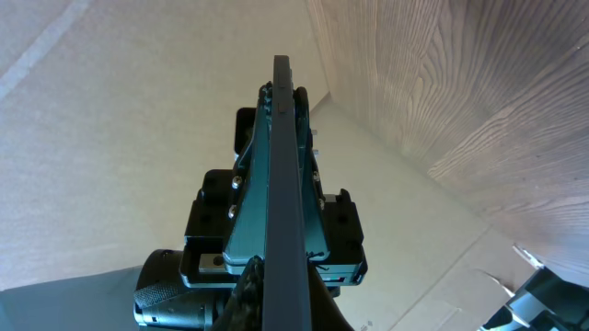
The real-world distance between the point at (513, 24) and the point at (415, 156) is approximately 53.7 centimetres.
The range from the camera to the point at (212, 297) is 20.6 centimetres.
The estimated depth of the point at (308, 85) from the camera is 79.1 centimetres.
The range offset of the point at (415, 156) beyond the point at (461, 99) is 35.2 centimetres.
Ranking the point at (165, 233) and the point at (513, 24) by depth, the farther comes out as the point at (165, 233).
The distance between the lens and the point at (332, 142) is 96.3 centimetres.
